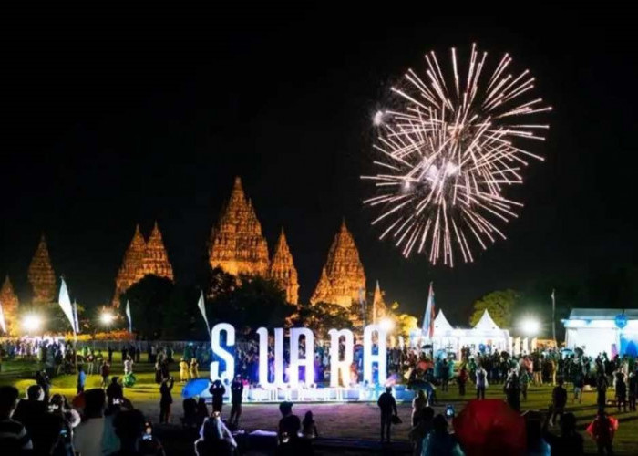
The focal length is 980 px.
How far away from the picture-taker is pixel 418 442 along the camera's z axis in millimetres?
11961

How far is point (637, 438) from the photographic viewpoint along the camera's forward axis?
68.9 feet

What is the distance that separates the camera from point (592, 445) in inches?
782

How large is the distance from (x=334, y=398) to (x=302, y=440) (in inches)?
829

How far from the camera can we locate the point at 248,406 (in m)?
29.0

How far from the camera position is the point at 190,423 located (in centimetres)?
1856

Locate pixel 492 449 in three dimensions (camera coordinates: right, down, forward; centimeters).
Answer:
(142, 181, 798)

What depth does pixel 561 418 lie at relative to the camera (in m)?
10.1

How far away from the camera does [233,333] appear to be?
96.4 ft

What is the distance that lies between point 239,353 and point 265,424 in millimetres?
22004

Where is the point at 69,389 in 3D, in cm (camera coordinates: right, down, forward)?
(-913, 592, 3578)

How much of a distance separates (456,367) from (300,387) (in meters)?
20.1

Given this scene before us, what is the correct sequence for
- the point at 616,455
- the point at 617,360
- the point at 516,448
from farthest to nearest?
the point at 617,360 > the point at 616,455 > the point at 516,448

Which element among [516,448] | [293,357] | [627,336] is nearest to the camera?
[516,448]

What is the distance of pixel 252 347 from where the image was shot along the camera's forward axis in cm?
4353

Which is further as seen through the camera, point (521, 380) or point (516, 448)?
point (521, 380)

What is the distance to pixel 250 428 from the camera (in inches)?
899

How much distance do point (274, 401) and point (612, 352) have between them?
767 inches

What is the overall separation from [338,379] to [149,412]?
7097 mm

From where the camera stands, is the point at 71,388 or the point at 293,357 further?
the point at 71,388

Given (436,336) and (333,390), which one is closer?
(333,390)

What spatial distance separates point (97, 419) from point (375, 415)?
1738cm

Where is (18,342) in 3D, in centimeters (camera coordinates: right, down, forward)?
(-2224, 847, 7238)
